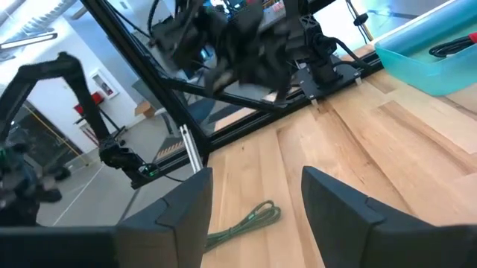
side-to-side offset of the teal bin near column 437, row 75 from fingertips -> right: 30.0 centimetres
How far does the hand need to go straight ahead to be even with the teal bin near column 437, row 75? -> approx. 28.3 centimetres
